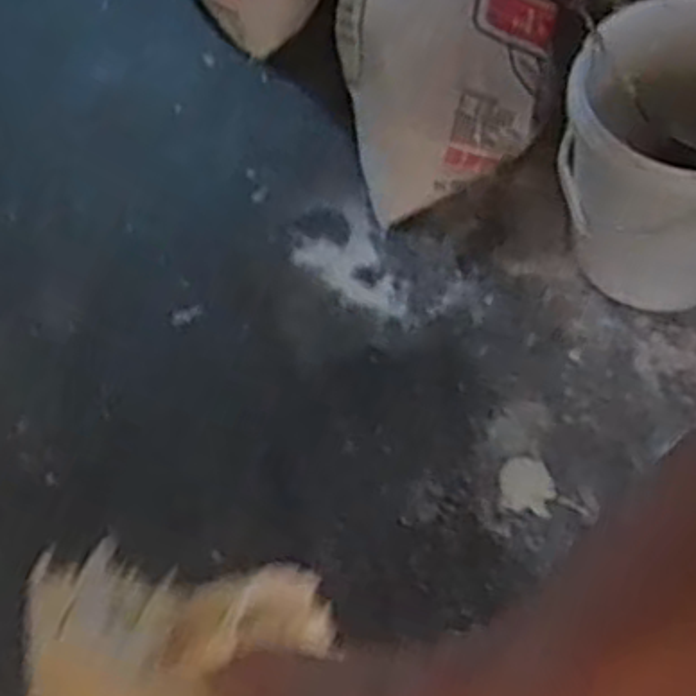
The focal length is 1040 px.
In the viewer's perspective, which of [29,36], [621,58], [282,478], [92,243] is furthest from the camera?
[29,36]

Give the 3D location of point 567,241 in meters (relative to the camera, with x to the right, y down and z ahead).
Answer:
(0.322, -0.156, 1.493)

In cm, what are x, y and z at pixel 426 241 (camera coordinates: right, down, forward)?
(11.6, -15.8, 153.2)

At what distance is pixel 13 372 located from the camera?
146.6 cm

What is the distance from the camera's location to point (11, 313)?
59.23 inches

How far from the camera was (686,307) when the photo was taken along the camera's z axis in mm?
1448

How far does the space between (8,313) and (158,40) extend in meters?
0.538

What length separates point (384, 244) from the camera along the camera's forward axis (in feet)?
5.059

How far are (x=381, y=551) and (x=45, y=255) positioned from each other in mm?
659

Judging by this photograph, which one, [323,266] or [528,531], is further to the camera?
[323,266]

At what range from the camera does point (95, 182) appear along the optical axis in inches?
63.59

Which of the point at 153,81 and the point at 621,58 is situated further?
the point at 153,81

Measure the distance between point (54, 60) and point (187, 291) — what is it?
1.652 ft

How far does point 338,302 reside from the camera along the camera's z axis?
150.4cm

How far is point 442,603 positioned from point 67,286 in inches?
27.53

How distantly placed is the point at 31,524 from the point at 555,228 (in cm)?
82.1

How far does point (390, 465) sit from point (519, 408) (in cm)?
19.2

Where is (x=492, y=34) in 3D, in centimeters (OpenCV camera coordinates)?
(20.4, -44.3, 143.7)

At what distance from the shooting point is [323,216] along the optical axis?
1.566 m

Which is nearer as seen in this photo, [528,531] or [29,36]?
[528,531]

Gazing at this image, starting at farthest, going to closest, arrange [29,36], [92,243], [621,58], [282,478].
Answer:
[29,36] → [92,243] → [282,478] → [621,58]

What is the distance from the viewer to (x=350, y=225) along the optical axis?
1557 millimetres

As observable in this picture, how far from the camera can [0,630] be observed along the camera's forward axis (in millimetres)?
1345
